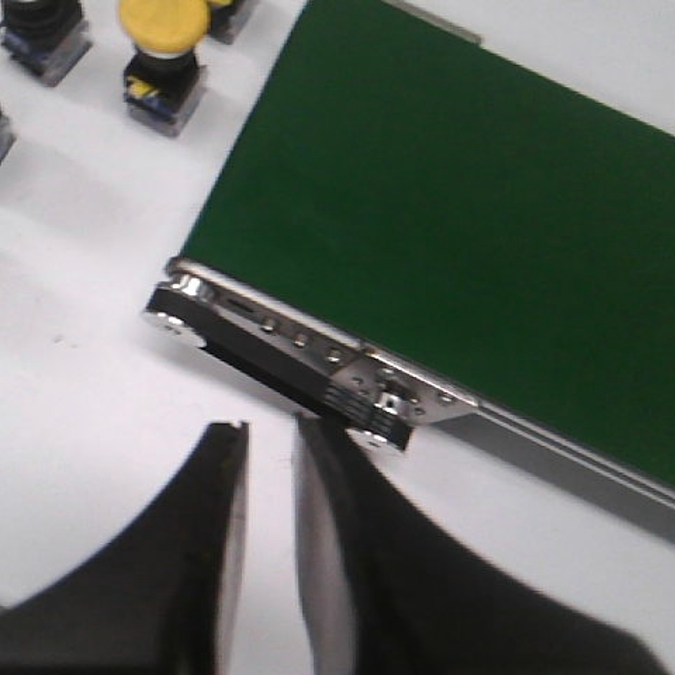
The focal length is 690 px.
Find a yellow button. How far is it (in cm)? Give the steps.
Position in the image: (166, 27)
Edges: (123, 26), (207, 26)
Span in the image = 207 − 123 = 84 px
True span ≈ 3.5 cm
Distance = focal length × true span / span in the image = 690 × 3.5 / 84 = 28.8 cm
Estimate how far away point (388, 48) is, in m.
0.304
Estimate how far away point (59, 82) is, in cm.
35.4
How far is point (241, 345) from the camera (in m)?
0.263
